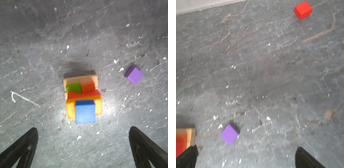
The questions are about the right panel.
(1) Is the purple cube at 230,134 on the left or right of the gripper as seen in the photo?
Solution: In this image, the purple cube at 230,134 sits on the gripper's left.
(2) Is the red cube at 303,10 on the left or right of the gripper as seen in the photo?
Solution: In this image, the red cube at 303,10 sits on the gripper's right.
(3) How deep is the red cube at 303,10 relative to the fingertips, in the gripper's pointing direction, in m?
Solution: Projected onto the approach axis, the distance from the fingertips to the red cube at 303,10 comes to 0.259 m.
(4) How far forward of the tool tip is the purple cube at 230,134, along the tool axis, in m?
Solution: Counting only the direction the gripper points, the purple cube at 230,134 is ahead of the jaw tips by 0.096 m.
